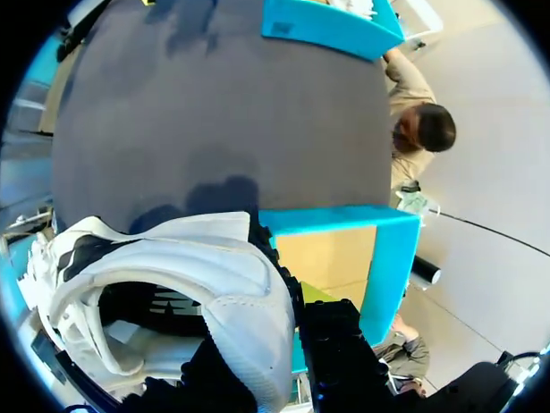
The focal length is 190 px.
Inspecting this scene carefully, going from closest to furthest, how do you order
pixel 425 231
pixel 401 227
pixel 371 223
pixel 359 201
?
pixel 371 223
pixel 401 227
pixel 359 201
pixel 425 231

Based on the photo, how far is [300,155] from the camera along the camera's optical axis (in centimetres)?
36.7

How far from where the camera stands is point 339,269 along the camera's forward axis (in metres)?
0.432

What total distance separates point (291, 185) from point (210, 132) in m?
0.193

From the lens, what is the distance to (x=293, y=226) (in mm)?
254

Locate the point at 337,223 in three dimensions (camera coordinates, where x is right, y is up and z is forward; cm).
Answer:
(8.9, -2.5, 25.8)

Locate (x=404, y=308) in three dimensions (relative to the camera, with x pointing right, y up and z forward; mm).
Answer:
(1434, -1137, 1499)

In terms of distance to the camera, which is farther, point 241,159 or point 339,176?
point 339,176

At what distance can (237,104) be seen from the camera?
32.5 centimetres

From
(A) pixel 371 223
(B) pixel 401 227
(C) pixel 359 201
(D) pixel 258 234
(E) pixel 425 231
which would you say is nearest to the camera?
(D) pixel 258 234

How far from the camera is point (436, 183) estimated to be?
1079 mm

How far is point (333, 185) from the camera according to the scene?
392mm

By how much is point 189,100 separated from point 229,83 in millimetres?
87

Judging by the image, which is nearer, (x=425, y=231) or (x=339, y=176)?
(x=339, y=176)

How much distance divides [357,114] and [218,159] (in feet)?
1.061

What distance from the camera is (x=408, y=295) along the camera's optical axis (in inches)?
58.36

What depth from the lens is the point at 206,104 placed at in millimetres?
313

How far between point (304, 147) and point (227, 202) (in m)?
0.187

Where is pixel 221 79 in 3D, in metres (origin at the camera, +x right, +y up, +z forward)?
(-0.112, 0.258, 0.307)

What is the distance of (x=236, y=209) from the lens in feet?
1.193

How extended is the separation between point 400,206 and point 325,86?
144.3cm

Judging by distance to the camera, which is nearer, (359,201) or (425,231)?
(359,201)

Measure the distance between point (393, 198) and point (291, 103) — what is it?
57.06 inches
